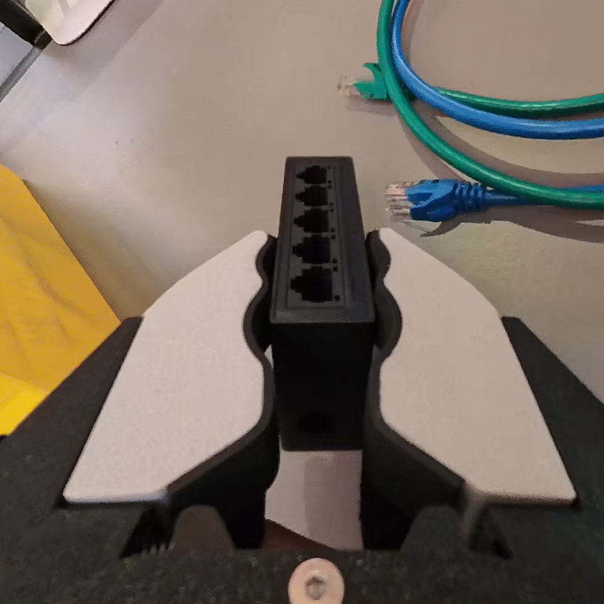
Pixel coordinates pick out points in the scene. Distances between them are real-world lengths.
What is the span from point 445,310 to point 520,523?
4.4cm

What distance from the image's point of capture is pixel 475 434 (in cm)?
7.0

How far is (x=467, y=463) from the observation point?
6.6 cm

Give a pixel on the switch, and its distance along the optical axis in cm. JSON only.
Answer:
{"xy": [321, 240], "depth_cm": 12.3}

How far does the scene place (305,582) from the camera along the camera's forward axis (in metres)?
0.053

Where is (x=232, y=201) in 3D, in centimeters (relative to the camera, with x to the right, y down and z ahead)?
(-3.6, -5.4, 24.0)

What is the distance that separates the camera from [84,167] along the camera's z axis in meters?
0.318

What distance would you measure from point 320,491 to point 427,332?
0.107m

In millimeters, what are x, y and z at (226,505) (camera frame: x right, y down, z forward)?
(-11, 31, 74)

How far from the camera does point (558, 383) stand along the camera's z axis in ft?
0.253

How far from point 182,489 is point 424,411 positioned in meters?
0.038

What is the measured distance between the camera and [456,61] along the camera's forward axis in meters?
0.197

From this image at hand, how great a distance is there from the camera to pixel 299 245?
120mm

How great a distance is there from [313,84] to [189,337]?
193 mm

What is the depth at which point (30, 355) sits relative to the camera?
0.502ft

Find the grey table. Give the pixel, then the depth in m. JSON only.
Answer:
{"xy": [192, 92], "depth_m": 0.286}
